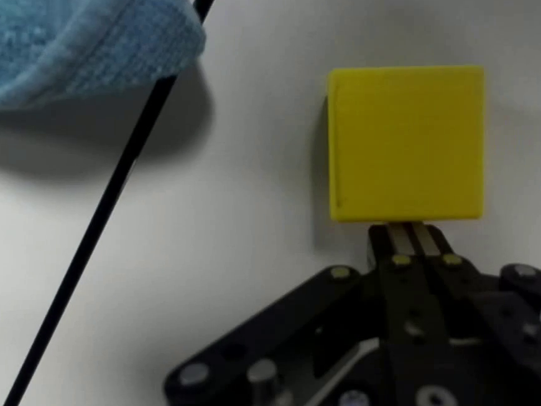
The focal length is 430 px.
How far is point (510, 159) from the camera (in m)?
0.18
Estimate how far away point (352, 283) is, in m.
0.12
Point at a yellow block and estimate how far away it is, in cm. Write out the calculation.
Position in the image: (406, 128)
Endpoints: (328, 145), (483, 142)
Apparent size = √((483 − 328)² + (145 − 142)²) = 155 px
Physical size ≈ 5.2 cm
Distance = focal length × physical size / apparent size = 430 × 5.2 / 155 = 14.4 cm
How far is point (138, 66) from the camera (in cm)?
12.2
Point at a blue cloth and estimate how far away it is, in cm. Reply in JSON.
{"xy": [74, 38], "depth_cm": 11.0}
